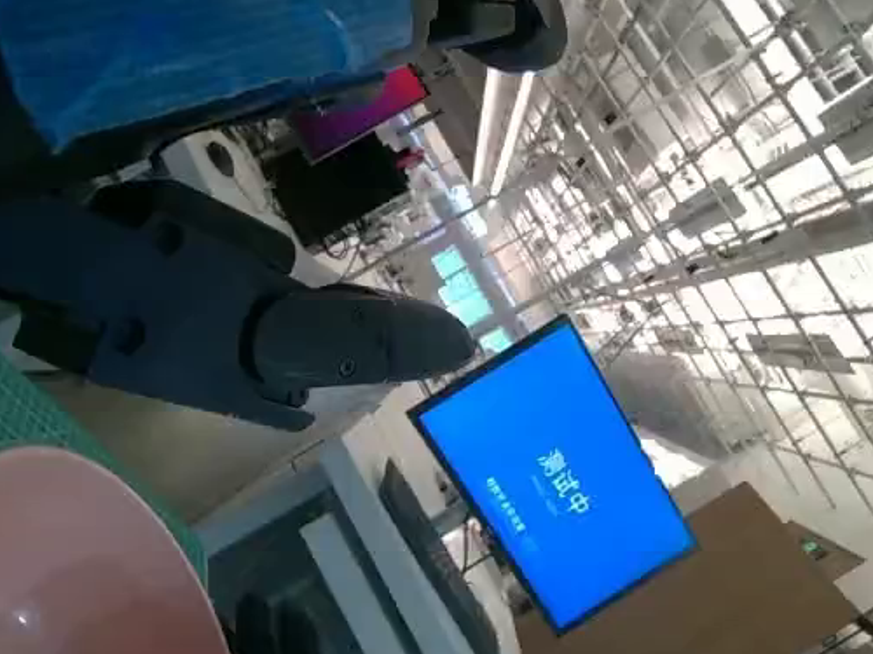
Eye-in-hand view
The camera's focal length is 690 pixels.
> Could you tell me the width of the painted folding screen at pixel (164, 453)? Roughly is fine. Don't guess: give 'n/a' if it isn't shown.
n/a
